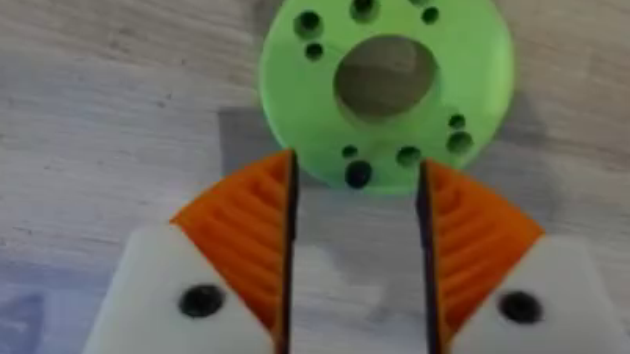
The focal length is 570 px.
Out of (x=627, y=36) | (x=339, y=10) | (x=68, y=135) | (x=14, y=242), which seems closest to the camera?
(x=339, y=10)

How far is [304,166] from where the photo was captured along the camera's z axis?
0.702 ft

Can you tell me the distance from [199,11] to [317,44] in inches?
1.82

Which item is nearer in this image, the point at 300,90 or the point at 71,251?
the point at 300,90

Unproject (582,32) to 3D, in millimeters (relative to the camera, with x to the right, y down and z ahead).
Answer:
(100, -55, 207)

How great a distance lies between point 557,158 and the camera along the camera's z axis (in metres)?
0.233

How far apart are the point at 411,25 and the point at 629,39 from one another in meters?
0.090

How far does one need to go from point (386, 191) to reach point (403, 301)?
0.245ft

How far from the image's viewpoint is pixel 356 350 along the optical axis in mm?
282

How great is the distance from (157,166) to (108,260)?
5.4 cm

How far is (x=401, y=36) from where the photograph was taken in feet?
0.680

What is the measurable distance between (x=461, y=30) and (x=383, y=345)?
0.531 feet

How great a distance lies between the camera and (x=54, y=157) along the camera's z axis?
0.235 metres

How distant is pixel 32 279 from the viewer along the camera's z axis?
0.264 metres

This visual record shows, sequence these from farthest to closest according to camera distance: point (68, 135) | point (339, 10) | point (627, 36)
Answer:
point (68, 135) → point (627, 36) → point (339, 10)

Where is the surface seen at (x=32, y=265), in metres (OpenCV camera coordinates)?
(-0.123, 0.038, 0.260)

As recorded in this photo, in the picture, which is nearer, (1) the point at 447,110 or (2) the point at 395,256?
(1) the point at 447,110

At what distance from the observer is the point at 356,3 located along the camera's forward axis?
191 millimetres

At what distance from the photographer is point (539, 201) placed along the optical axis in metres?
0.242

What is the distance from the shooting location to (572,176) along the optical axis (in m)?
0.236

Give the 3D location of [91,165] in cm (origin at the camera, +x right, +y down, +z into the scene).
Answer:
(-8.9, -0.5, 23.6)

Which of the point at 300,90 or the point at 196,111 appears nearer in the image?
the point at 300,90

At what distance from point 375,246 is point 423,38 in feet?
0.332
